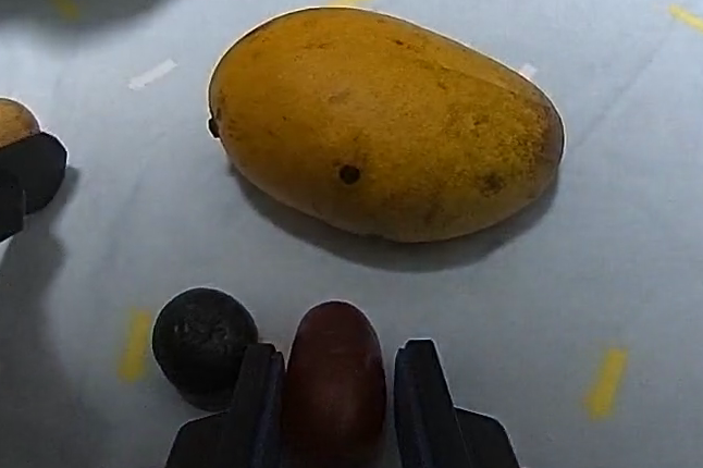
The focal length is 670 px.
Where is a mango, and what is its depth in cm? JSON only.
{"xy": [355, 118], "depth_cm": 12.4}
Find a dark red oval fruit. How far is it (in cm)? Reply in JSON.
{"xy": [336, 378], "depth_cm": 11.1}
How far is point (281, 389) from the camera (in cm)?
11.2
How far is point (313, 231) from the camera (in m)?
0.147
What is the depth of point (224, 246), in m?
0.146
